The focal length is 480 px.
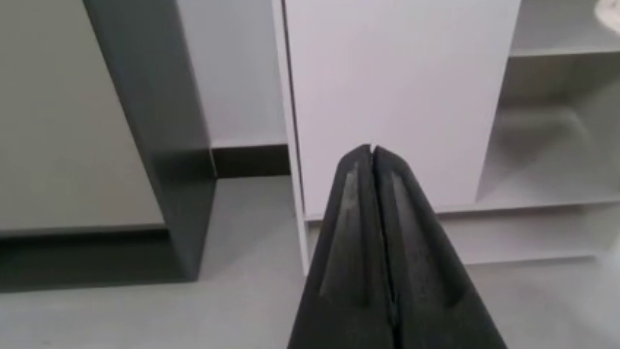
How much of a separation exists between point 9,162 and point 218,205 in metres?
0.385

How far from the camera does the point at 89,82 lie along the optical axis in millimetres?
575

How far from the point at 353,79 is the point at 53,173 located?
422 millimetres

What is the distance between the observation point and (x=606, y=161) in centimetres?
75.2

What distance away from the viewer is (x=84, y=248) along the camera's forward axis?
85.5cm

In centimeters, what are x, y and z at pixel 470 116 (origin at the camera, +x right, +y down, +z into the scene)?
(20.9, -7.6, 61.4)

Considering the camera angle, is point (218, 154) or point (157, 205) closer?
point (157, 205)

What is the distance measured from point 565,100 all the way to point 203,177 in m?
0.696

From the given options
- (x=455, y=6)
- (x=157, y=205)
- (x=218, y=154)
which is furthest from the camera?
(x=218, y=154)

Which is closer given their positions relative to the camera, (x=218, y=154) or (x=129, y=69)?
(x=129, y=69)

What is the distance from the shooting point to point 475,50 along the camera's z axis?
557 millimetres

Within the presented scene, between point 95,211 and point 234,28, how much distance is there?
379mm

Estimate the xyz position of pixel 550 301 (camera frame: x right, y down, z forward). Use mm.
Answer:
(388, 206, 744)

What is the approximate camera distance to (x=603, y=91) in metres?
0.761

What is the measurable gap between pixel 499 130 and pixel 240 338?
1.841ft

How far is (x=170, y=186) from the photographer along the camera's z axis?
0.721 metres

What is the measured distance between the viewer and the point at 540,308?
73.4 centimetres

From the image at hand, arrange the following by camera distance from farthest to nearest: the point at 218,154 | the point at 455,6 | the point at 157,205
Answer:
the point at 218,154 > the point at 157,205 > the point at 455,6

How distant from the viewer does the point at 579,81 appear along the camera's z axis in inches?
32.74

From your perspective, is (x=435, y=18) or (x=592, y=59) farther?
(x=592, y=59)

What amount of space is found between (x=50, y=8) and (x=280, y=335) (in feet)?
1.727

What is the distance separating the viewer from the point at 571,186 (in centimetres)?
72.3

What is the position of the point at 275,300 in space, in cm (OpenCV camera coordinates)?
(-5.6, 20.7, 78.4)
